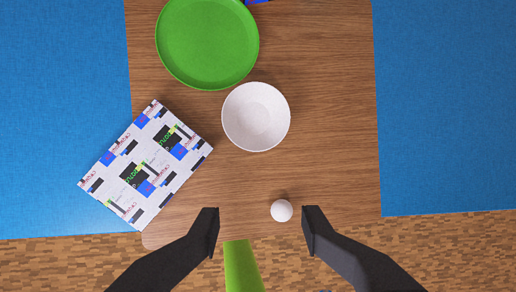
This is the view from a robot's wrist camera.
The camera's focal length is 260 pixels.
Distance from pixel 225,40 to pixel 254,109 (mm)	132
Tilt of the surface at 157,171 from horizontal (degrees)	0
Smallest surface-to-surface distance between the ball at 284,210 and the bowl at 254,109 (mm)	95
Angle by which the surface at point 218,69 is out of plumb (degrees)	90
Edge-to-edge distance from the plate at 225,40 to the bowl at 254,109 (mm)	22
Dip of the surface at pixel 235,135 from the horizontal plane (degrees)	52
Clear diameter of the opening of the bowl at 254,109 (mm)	113
